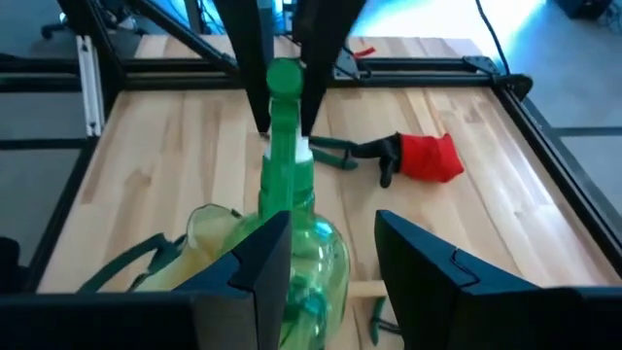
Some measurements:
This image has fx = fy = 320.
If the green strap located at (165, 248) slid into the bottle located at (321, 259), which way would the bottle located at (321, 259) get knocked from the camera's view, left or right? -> right
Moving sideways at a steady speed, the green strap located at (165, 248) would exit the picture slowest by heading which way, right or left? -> right
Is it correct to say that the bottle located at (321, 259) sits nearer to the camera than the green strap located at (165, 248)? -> yes
